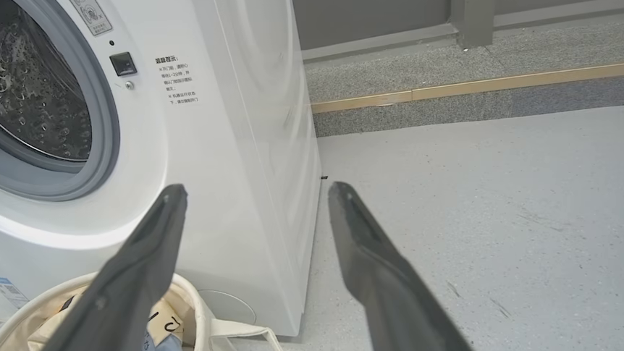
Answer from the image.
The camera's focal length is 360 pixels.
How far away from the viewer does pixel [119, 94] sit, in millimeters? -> The distance between the lens and pixel [119, 94] is 349 mm.
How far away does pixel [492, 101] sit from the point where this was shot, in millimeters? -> From where the picture was taken, pixel [492, 101] is about 1004 mm away.
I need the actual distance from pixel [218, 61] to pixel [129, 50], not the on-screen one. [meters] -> Pixel [129, 50] lies at a distance from pixel [218, 61] of about 0.089 m.
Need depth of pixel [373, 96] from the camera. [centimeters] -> The camera sees pixel [373, 96] at a depth of 100.8 cm.
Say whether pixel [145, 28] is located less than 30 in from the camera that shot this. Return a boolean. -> True
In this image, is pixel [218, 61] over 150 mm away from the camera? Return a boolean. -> True
